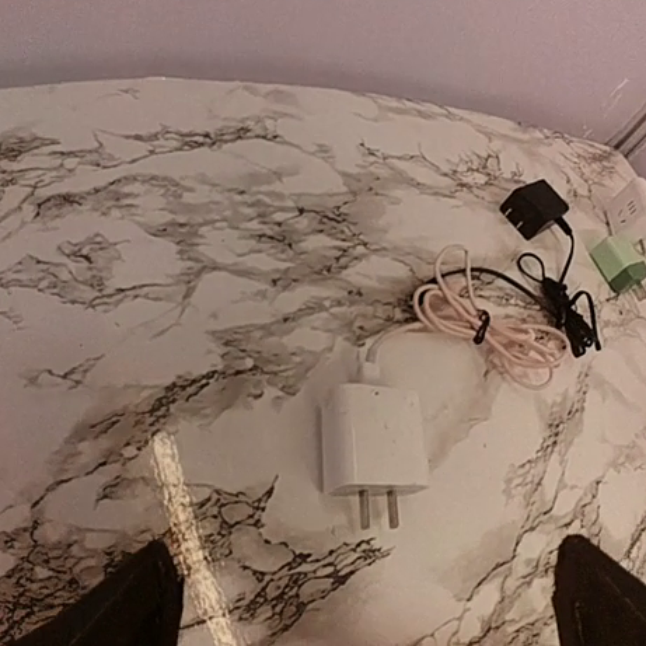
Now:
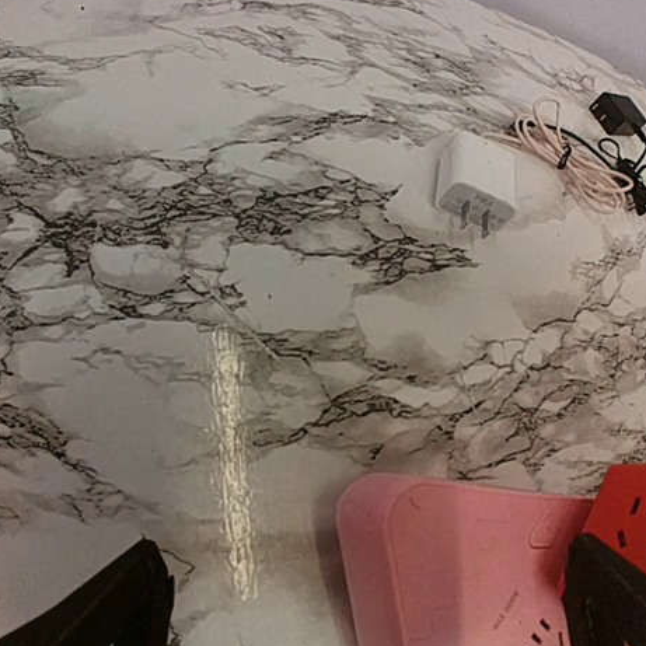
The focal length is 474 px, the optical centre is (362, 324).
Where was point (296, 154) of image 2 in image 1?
[134, 480]
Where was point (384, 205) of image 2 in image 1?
[260, 519]
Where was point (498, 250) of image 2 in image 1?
[412, 516]
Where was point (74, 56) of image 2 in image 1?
out of view
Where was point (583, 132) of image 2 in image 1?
[497, 252]
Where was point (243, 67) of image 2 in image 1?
[44, 339]
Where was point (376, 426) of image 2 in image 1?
out of view
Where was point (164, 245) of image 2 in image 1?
out of view
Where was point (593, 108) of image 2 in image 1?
[505, 212]
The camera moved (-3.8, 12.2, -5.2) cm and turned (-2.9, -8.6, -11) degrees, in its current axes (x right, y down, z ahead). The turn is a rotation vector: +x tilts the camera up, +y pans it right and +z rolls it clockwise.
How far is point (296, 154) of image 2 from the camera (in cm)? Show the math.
Match in image 1: (134, 480)
Lens distortion: too large to triangulate
Depth by eye: about 22.8 cm
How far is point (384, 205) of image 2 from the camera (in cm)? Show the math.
Match in image 1: (260, 519)
Lens distortion: too large to triangulate
Depth by eye: about 23.5 cm
